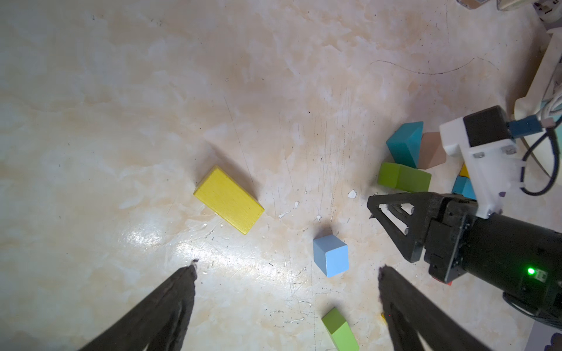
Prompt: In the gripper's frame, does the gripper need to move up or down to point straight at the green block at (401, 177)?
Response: It's down in the gripper's frame.

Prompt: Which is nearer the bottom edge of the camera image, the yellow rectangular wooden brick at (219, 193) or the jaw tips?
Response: The jaw tips are nearer the bottom of the camera image than the yellow rectangular wooden brick at (219, 193).

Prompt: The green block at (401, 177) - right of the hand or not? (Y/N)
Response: Y

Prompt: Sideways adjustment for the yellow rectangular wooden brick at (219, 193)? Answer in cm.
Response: Roughly 5.5 centimeters to the left.

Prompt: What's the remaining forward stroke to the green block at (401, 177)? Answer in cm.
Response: About 15.2 centimeters along the axis.

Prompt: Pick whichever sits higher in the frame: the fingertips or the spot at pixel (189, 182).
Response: In the frame, the spot at pixel (189, 182) appears higher than the fingertips.

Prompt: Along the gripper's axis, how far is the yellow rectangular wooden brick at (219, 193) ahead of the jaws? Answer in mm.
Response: Looks like 82 millimeters.

